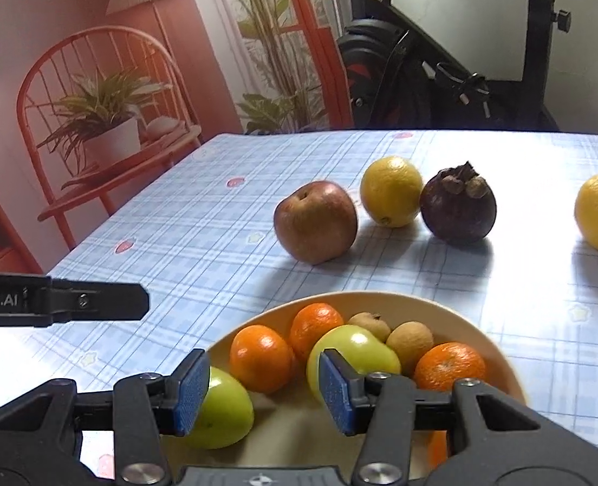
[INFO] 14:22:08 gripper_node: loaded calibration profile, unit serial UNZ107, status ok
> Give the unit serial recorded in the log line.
The unit serial is UNZ107.
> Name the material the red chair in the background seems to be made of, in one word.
Wood
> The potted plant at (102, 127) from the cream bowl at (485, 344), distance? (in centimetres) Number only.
89.5
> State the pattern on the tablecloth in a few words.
Blue and white plaid with small motifs
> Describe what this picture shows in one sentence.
A robot gripper is held over a bowl of assorted fruit on a table, with more fruit behind it and a chair holding a plant in the background.
